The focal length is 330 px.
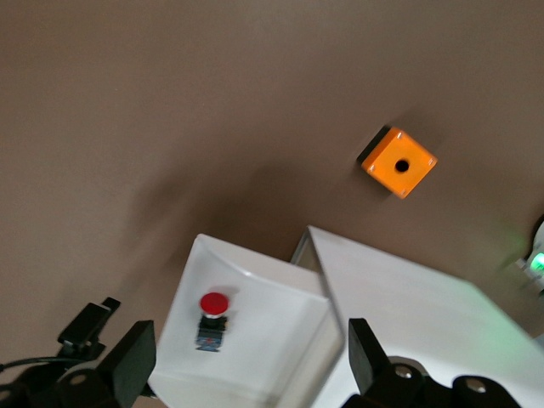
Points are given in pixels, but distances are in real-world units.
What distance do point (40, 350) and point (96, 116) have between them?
0.523 metres

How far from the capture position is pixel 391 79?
1.616 ft

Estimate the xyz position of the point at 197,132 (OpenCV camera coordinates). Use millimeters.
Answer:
(-120, -115, 516)

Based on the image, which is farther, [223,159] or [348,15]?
[223,159]

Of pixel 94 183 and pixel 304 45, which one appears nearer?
pixel 304 45

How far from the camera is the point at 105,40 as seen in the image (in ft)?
1.514

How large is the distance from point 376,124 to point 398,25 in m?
0.141

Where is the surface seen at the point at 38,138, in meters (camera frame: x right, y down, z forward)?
(-0.369, -0.106, 0.511)

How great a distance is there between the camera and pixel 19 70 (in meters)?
0.473

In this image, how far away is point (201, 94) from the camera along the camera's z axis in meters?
0.494

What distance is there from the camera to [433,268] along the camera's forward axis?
630 mm

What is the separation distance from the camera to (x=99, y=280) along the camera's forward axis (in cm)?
61.8

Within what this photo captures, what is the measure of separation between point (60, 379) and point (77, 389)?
11 mm

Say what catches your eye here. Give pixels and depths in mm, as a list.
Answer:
- button (212, 320): 445 mm
- drawer (272, 327): 464 mm

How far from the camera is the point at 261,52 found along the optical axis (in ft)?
1.554

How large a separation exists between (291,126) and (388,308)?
0.978 ft

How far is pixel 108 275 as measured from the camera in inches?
24.16

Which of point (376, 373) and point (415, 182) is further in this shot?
point (415, 182)
